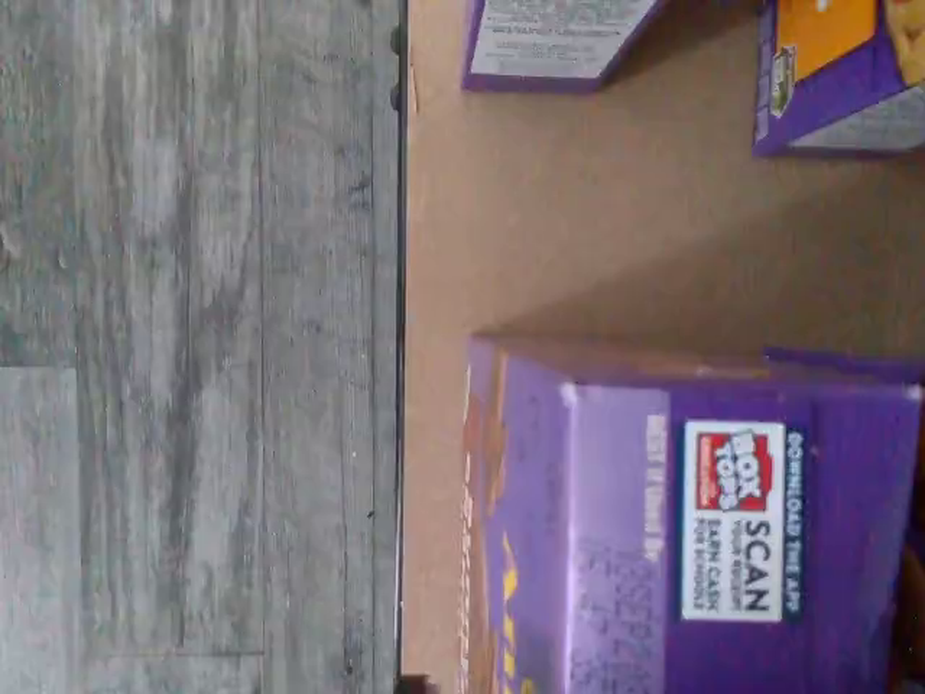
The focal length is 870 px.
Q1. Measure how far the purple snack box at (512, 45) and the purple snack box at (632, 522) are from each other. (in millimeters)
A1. 181

